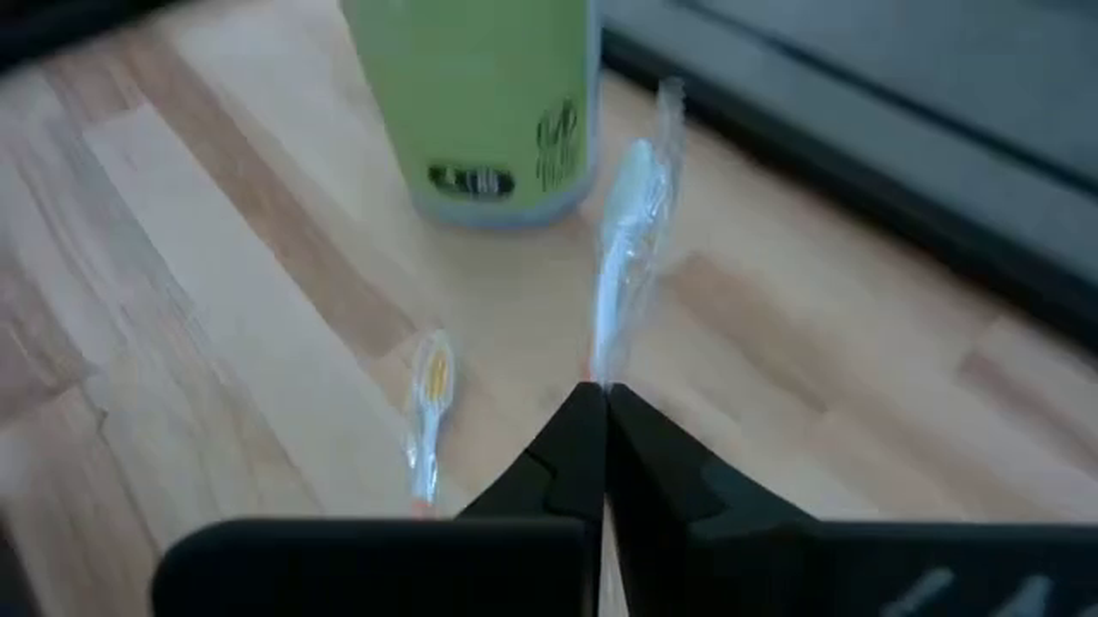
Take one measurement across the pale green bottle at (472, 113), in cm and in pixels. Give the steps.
Real size: about 9.5 cm
Opposite edges: (383, 113), (596, 113)
Size in pixels = 596 - 383 = 213 px
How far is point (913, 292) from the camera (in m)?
0.25
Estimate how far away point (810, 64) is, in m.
0.36
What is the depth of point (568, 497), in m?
0.06
